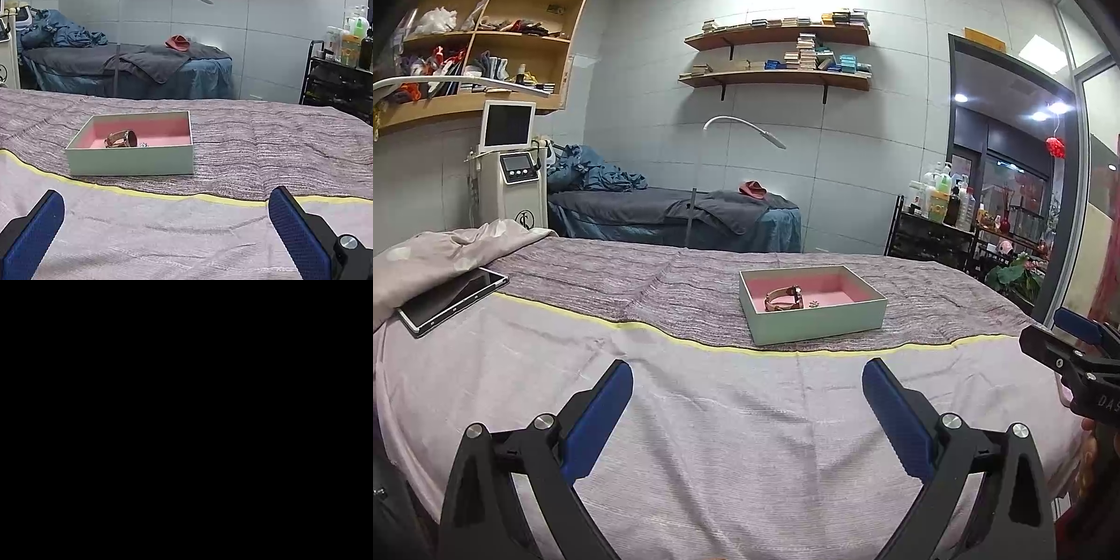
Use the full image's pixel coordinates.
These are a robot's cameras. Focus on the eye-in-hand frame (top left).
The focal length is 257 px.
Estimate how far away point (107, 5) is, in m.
2.19
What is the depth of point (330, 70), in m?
0.82
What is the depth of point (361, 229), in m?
0.22
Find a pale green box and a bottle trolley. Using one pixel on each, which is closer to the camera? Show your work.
Pale green box: pixel (132, 161), depth ≈ 37.6 cm
Bottle trolley: pixel (347, 77), depth ≈ 77.7 cm
Compare the depths: 37.6 < 77.7
Closer to the camera: pale green box
